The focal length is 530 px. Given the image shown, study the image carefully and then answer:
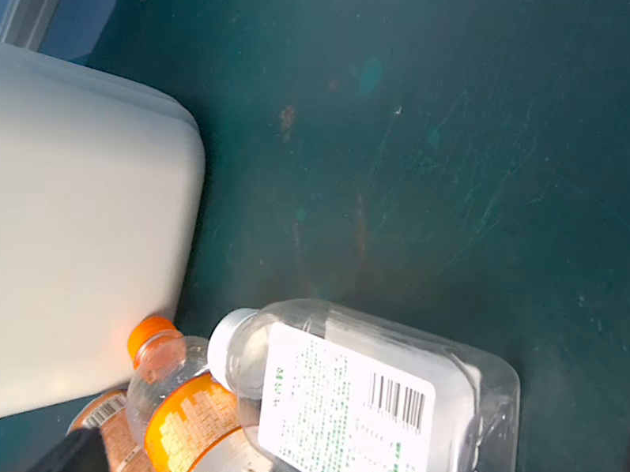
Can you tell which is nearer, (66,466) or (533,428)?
(66,466)

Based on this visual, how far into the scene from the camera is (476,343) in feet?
0.74

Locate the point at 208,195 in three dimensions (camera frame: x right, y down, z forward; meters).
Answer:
(-0.074, -0.030, 0.382)

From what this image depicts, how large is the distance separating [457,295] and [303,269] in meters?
0.10

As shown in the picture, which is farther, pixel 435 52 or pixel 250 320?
pixel 250 320

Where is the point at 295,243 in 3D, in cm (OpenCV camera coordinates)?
(-1.0, 0.2, 31.3)

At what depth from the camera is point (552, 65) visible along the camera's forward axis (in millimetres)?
201

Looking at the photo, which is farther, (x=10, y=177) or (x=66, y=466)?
(x=10, y=177)

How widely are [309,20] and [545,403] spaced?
0.749 ft

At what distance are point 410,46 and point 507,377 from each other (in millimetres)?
149

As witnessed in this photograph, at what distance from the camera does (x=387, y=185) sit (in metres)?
0.26

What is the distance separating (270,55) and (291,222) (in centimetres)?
10.6

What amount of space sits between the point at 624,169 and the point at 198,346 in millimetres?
238

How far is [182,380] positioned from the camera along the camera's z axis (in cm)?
30.4

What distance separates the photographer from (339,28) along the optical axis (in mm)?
292

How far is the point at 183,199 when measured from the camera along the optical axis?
361 mm

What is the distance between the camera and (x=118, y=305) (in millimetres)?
349

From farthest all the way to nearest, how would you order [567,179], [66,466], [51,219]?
[51,219]
[567,179]
[66,466]

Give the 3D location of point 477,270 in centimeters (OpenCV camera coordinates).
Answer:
(7.0, 1.2, 22.6)

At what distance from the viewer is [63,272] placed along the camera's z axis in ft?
1.04

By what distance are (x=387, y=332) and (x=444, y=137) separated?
8.5 centimetres

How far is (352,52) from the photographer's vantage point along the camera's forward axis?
283 mm

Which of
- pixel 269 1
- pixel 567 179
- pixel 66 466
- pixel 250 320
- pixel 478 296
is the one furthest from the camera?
pixel 269 1
